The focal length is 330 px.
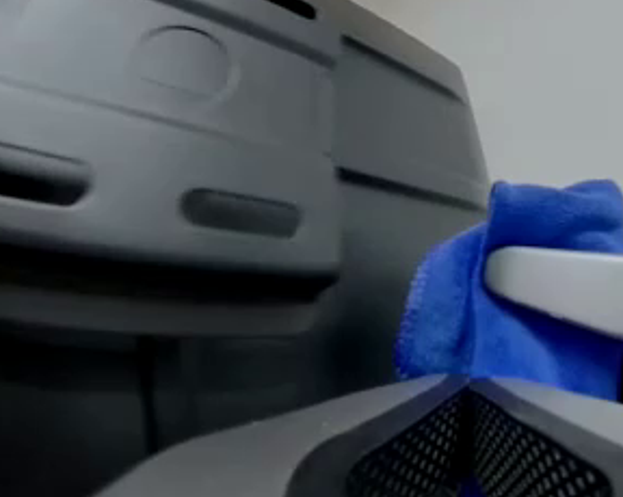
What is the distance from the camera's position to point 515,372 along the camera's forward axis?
4.19 inches

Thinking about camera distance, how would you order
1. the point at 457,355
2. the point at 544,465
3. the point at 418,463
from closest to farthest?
the point at 544,465
the point at 418,463
the point at 457,355

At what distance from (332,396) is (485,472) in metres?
0.09

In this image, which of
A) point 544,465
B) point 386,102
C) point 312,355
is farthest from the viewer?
point 386,102

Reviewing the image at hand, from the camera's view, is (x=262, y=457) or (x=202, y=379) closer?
(x=262, y=457)

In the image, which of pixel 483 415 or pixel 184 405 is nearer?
pixel 483 415

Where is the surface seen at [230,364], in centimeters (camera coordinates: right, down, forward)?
(-3.8, 5.2, 15.4)

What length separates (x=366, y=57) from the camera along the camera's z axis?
0.885 ft

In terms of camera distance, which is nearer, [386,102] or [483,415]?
[483,415]

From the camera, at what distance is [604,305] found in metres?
0.09

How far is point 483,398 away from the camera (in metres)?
0.09

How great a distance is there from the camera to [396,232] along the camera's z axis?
217 millimetres

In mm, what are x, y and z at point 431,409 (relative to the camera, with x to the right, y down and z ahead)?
(31, 47, 85)

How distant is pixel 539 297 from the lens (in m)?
0.11

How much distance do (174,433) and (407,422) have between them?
0.342ft

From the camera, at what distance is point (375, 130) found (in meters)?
0.24

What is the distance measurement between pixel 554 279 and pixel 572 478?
0.08 metres

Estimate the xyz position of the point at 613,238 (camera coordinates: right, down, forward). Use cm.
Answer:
(13.2, -0.2, 10.3)

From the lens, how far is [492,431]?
0.272 feet

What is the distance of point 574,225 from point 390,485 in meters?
0.12

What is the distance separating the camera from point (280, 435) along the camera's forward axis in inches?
3.15

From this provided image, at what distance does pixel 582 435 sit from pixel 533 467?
19 millimetres

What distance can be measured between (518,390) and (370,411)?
0.05 meters
